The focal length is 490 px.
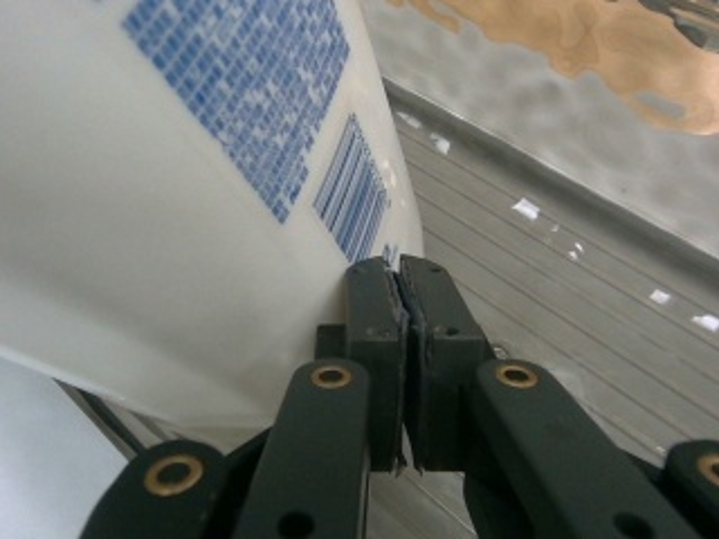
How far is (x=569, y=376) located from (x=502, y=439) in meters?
0.104

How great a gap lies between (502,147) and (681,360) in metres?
0.096

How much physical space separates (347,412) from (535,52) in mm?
137

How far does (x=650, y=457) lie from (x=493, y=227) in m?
0.086

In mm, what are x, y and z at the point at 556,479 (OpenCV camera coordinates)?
(21, 22, 52)

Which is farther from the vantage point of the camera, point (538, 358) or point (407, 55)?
point (407, 55)

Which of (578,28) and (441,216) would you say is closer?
(578,28)

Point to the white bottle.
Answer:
[99, 169]

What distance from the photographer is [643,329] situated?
0.518 ft

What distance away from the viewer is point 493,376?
0.231 feet

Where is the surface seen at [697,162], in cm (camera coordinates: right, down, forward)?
(10.0, -3.2, 14.5)

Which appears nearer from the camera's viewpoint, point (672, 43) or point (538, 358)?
point (672, 43)

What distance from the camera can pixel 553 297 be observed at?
0.165 metres

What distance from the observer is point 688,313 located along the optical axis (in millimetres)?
159

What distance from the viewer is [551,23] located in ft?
0.466

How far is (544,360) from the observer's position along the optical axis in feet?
0.511

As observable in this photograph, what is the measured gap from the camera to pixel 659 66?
13.1cm

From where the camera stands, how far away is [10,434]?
15.9 centimetres
